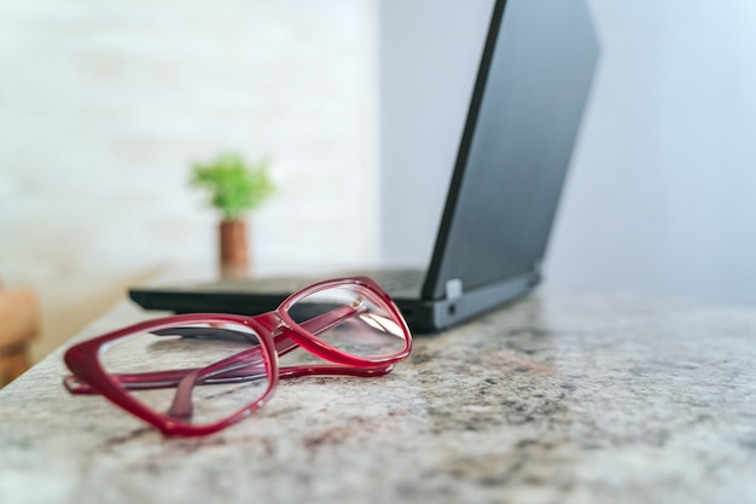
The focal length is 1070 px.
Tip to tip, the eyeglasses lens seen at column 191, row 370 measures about 6.2cm.
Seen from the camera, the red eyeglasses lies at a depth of 41.5cm.
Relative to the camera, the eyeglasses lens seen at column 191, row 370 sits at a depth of 40.4cm.
